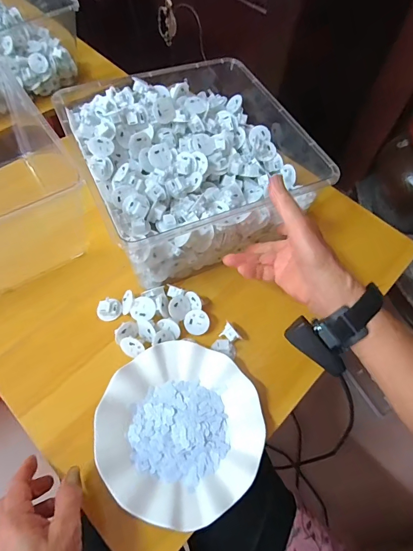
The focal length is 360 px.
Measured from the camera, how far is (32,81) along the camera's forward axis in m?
0.681

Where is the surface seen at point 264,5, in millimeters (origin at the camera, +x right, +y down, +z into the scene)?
(99, -462, 611)

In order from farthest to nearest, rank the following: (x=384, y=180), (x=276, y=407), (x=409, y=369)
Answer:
(x=384, y=180) > (x=276, y=407) > (x=409, y=369)

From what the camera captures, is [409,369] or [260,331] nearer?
[409,369]

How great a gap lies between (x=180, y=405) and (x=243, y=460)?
3.60 inches

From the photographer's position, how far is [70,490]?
344 mm

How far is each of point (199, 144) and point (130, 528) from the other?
0.473 meters

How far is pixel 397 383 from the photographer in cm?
34.2

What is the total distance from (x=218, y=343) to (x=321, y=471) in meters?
0.602

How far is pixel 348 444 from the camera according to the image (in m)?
0.870

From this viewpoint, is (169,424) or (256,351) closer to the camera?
(169,424)

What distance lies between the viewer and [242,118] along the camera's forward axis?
56.9 cm

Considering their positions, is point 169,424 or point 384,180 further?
point 384,180

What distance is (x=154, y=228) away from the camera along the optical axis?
1.493 feet

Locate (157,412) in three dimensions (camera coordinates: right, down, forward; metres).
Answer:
(-0.057, 0.160, 0.418)

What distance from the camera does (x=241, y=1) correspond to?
639 mm

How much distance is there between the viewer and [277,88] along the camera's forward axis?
0.690 m

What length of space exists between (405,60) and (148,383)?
113.3 cm

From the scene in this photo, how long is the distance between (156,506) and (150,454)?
50mm

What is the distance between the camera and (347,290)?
0.353 metres

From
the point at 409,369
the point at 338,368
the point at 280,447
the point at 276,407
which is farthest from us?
the point at 280,447

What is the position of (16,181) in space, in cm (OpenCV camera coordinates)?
(-33.2, -16.5, 62.5)

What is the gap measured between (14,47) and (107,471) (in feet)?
2.447
